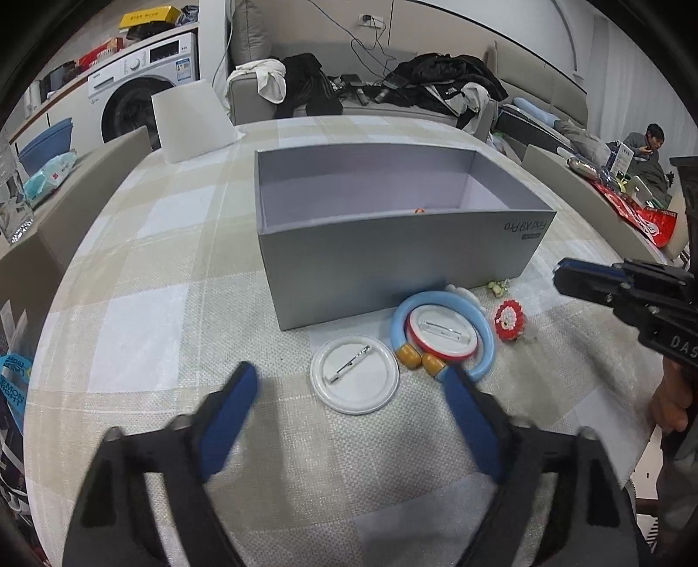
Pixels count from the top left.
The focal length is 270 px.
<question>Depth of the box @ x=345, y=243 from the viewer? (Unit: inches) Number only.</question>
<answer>4.2</answer>
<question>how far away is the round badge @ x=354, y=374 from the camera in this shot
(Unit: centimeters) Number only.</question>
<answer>12.6</answer>
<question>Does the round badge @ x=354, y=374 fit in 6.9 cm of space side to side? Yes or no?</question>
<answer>yes</answer>
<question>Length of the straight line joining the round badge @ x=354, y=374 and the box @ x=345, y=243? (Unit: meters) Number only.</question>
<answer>0.062</answer>
